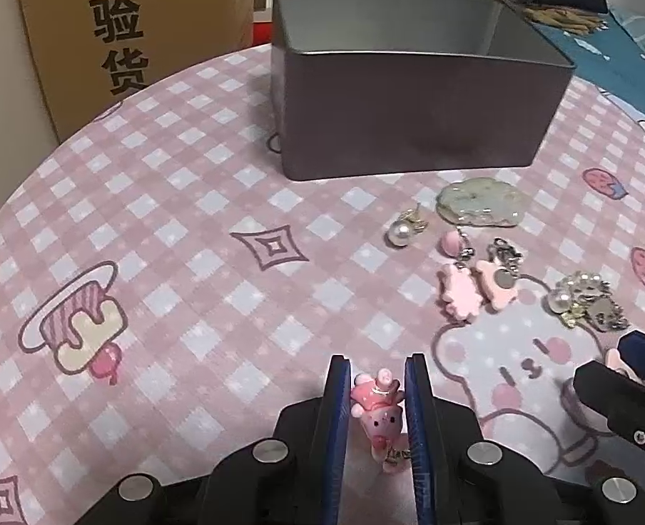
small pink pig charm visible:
Yes.
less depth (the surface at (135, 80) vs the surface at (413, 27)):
The surface at (413, 27).
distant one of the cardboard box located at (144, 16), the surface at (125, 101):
The cardboard box located at (144, 16).
